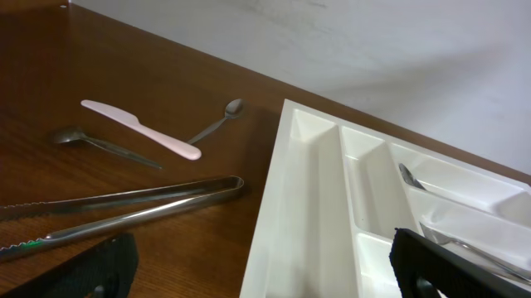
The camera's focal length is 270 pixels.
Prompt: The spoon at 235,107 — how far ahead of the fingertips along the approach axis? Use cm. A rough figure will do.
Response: Roughly 38 centimeters

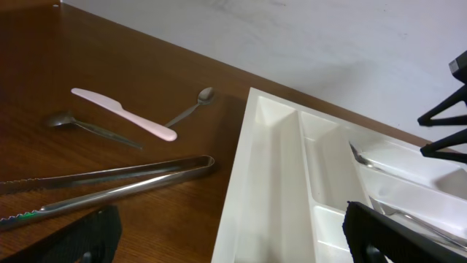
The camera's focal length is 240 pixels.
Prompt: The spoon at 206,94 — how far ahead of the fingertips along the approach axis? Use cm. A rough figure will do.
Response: Roughly 38 centimeters

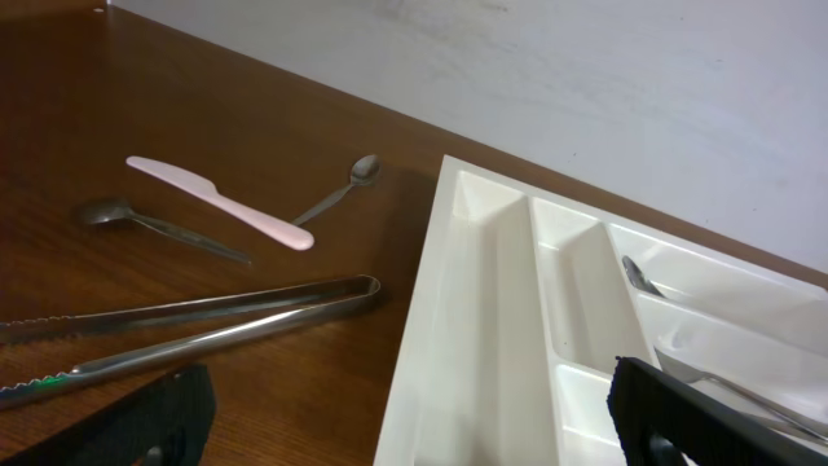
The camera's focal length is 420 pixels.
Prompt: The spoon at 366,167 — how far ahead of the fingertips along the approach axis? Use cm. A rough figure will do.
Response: Roughly 38 centimeters

